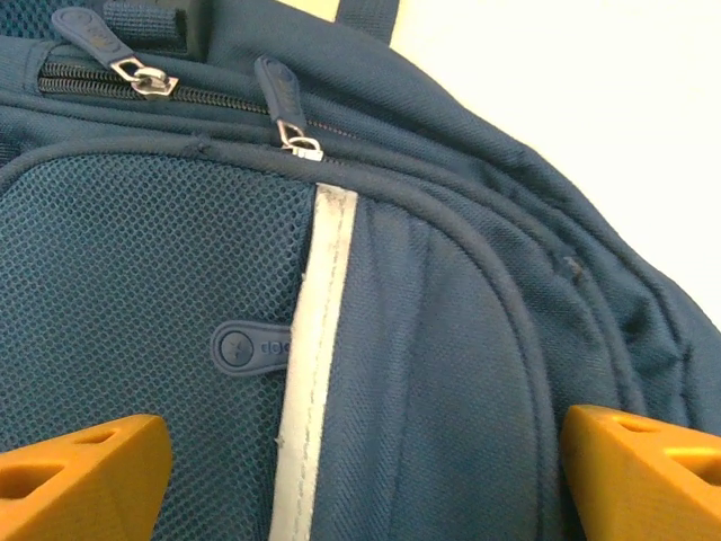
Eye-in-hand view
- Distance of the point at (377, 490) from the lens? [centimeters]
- 9.3cm
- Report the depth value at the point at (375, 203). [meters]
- 0.101m
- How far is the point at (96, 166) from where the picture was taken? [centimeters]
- 10.8cm
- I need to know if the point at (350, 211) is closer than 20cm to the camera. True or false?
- True
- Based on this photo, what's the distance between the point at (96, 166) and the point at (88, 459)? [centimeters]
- 7.0cm
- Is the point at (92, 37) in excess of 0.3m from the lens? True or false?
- False
